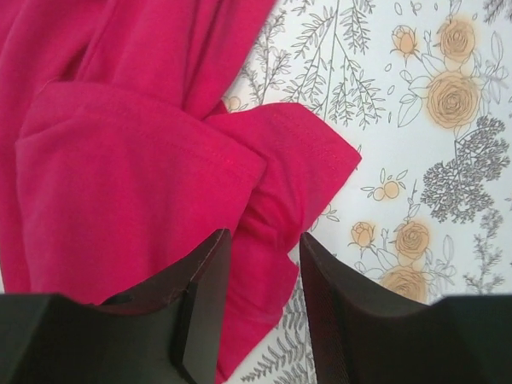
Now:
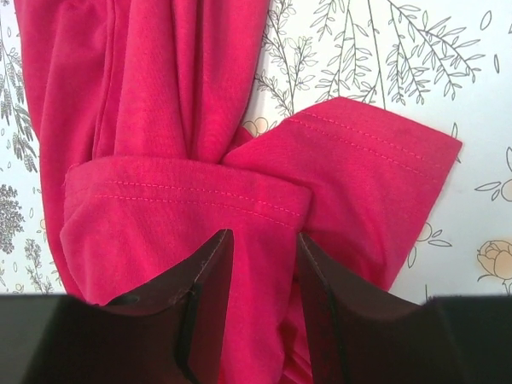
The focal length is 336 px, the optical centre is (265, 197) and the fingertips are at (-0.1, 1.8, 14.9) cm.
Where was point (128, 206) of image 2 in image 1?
[121, 134]
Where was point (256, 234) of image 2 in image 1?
[223, 184]
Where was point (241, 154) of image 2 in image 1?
[223, 120]
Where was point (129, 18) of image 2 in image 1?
out of view
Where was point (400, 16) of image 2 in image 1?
[348, 66]
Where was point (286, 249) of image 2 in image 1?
[241, 200]
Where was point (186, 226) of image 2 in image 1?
[166, 164]
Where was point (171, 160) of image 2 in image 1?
[172, 108]
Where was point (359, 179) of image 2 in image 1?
[298, 163]
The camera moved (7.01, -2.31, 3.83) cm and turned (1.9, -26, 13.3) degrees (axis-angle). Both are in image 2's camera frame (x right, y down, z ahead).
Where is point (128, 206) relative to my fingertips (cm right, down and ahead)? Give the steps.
In image 1: (121, 134)
Lens distortion: small
Corrected for the turn = (121, 134) rotated by (-1.9, 26, -13.3) degrees = (272, 165)
Shift in x = 272 − 128 = 144 px
Pixels from centre = 272 − 265 = 7 px
Depth = (focal length × move right − pixels from centre × move ahead) ÷ shift = (336 × 7.01 − 7 × 3.83) ÷ 144 = (2355.36 − 26.81) ÷ 144 = 2328.55 ÷ 144 = 16.2 cm
Right of the camera = (x − centre x) × depth ÷ focal length = (128 − 265) × 16.2 ÷ 336 = -6.6 cm
Down from the camera = (y − centre y) × depth ÷ focal length = (206 − 197) × 16.2 ÷ 336 = 0.4 cm
Offset = (right, down, depth) − fingertips = (-6.6, 0.4, 16.2) − (-0.1, 1.8, 14.9) = (-6.5, -1.4, 1.3) cm
Would closing now pinch that exact spot? no
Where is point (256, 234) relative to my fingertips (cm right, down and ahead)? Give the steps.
In image 1: (223, 184)
Lens distortion: small
Corrected for the turn = (223, 184) rotated by (-1.9, 26, -13.3) degrees = (378, 187)
Shift in x = 378 − 256 = 122 px
Pixels from centre = 378 − 265 = 113 px
Depth = (focal length × move right − pixels from centre × move ahead) ÷ shift = (336 × 7.01 − 113 × 3.83) ÷ 122 = (2355.36 − 432.79) ÷ 122 = 1922.57 ÷ 122 = 15.8 cm
Right of the camera = (x − centre x) × depth ÷ focal length = (256 − 265) × 15.8 ÷ 336 = -0.4 cm
Down from the camera = (y − centre y) × depth ÷ focal length = (234 − 197) × 15.8 ÷ 336 = 1.7 cm
Offset = (right, down, depth) − fingertips = (-0.4, 1.7, 15.8) − (-0.1, 1.8, 14.9) = (-0.3, -0.1, 0.9) cm
Would closing now pinch that exact spot? maybe
